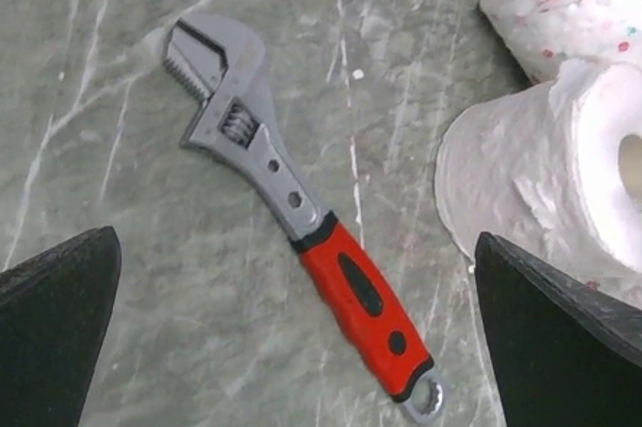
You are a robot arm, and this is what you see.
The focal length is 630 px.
Suppose the picture is rotated 270 degrees counterclockwise. Is the white roll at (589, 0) then in the top or bottom half?
Answer:
bottom
Which side edge, left or right, could the white roll reach with the shorter sideways trip?
Answer:
right
